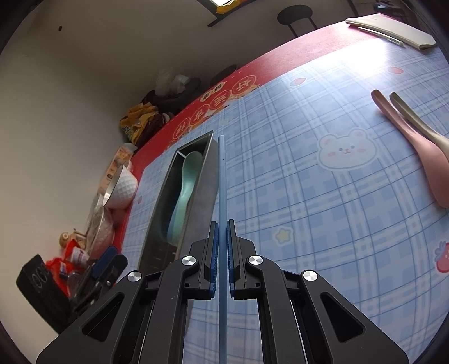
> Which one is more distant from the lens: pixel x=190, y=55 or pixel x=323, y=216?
Pixel x=190, y=55.
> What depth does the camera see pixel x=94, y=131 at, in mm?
781 millimetres.
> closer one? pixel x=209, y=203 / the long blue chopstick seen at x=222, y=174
The long blue chopstick seen at x=222, y=174.
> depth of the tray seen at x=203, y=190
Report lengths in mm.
214 millimetres.
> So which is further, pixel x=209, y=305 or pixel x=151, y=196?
Pixel x=151, y=196.
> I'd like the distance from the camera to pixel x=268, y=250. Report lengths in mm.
150 millimetres.
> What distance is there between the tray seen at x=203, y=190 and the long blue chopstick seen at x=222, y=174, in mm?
69 millimetres.
